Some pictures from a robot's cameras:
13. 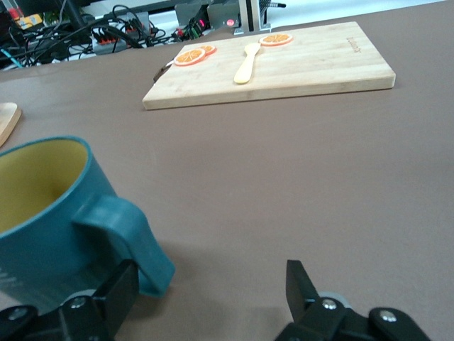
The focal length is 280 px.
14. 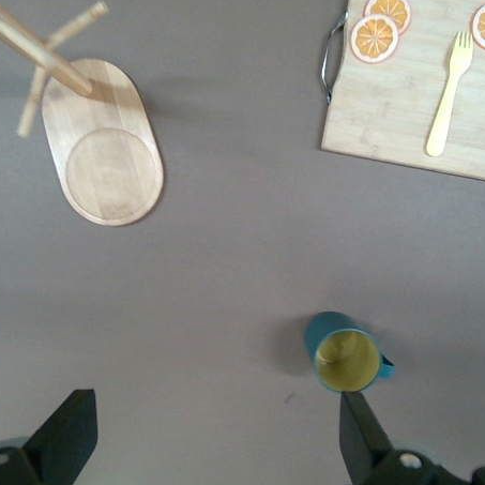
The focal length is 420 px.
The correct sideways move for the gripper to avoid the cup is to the left.
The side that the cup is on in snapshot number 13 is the left.
